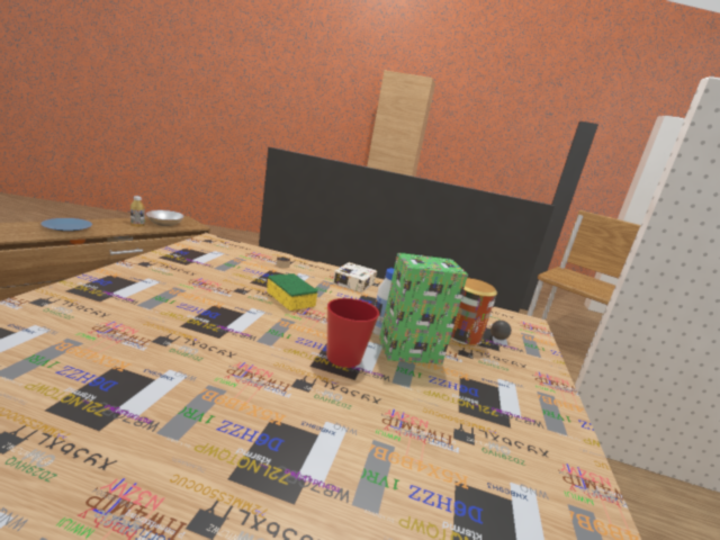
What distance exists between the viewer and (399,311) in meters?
0.64

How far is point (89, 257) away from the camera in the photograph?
5.750 feet

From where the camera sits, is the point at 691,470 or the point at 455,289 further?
the point at 691,470

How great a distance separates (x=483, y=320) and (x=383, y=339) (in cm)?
19.2

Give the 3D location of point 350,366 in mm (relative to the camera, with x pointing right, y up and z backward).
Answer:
(-15, -147, -626)

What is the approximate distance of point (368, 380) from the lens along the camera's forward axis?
0.60 metres

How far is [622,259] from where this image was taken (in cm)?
249.6

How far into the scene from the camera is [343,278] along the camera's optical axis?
925 millimetres

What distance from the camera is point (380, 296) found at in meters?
0.72

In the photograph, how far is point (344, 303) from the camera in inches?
25.88

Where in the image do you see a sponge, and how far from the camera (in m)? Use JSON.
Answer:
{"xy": [291, 291], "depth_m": 0.767}

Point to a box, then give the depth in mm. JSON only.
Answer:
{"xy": [421, 308], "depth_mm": 640}

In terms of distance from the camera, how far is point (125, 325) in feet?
2.06

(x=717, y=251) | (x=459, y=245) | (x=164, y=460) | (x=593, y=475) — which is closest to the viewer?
(x=164, y=460)

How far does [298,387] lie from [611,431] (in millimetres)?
1643

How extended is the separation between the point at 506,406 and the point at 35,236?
1925 mm

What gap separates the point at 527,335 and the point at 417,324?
33.3 cm

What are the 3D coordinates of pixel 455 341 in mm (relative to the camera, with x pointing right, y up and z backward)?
(178, -134, -765)

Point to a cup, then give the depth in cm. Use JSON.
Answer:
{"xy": [349, 332], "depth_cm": 59.5}
